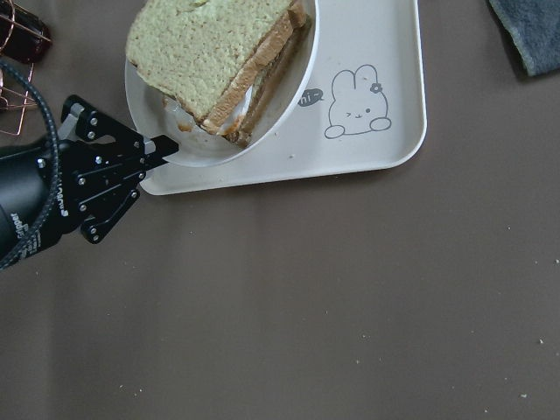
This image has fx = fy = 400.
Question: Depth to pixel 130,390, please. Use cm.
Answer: 43.6 cm

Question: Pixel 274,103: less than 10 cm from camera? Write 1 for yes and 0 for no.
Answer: 0

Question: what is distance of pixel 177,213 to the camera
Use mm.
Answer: 435 mm

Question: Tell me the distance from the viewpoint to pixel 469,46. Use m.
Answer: 0.325 m

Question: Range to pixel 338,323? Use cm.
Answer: 34.7 cm

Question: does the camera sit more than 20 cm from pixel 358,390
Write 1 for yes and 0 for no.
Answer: 1

